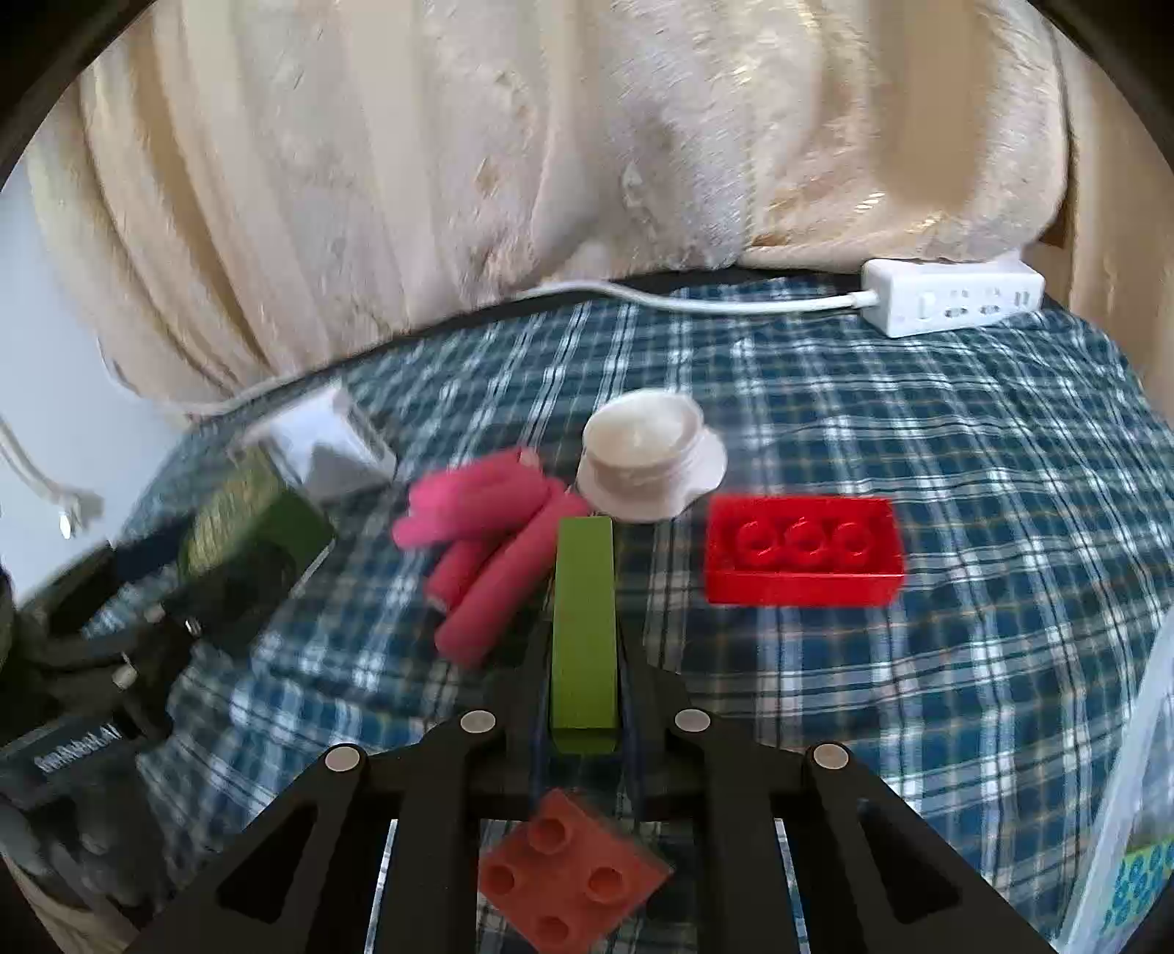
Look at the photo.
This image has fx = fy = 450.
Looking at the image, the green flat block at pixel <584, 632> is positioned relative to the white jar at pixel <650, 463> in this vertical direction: down.
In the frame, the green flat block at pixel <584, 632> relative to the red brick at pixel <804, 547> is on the left.
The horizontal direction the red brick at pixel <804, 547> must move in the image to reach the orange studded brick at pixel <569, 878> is left.
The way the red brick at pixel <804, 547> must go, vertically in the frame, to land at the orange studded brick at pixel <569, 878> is down.
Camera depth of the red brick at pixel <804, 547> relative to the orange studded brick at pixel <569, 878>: farther.
